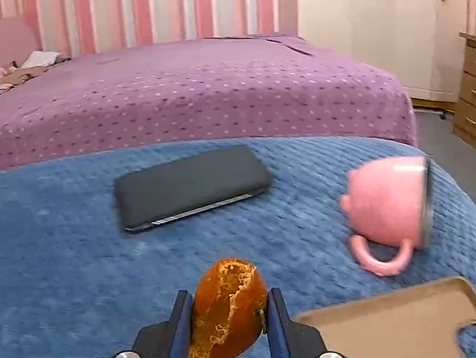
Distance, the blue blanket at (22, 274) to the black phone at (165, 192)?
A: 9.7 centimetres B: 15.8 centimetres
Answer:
B: 15.8 centimetres
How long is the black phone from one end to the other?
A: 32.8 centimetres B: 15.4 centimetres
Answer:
B: 15.4 centimetres
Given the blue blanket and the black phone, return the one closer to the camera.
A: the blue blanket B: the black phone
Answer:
A: the blue blanket
